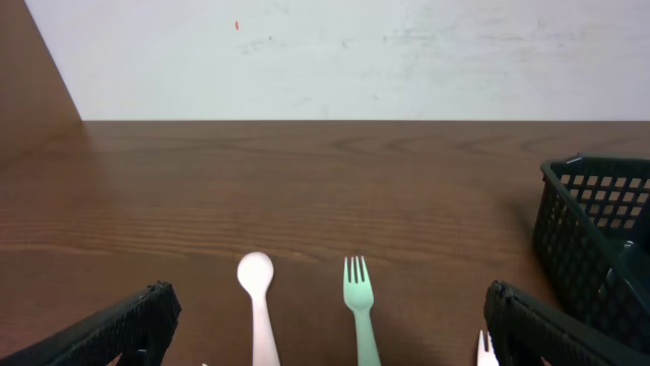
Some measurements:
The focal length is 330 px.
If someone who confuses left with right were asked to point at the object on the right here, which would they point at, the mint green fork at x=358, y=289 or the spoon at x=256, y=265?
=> the spoon
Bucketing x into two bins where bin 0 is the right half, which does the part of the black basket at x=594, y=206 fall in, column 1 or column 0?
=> column 0
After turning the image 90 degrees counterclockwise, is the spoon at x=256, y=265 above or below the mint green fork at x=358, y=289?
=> below
